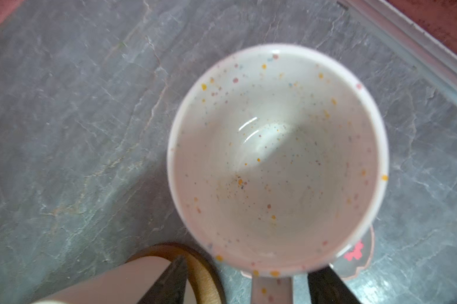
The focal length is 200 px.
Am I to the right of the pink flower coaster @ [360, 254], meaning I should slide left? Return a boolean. false
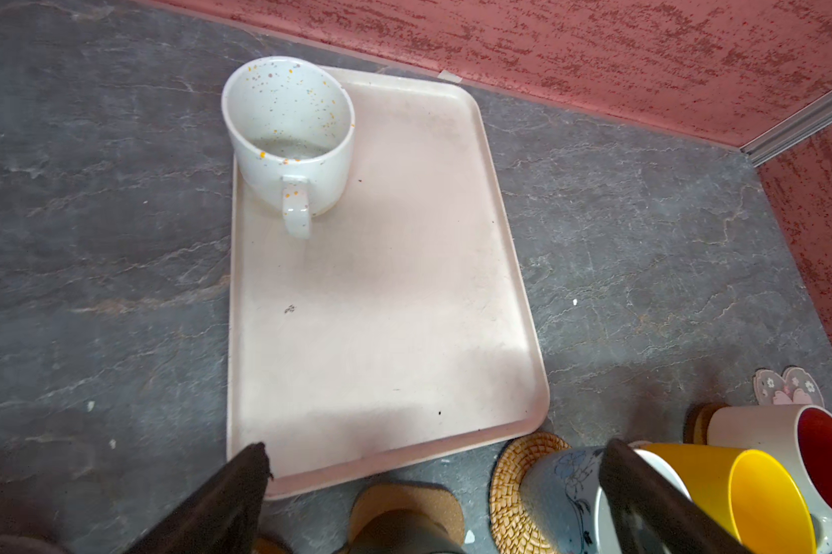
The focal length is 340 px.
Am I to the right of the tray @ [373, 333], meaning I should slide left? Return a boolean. true
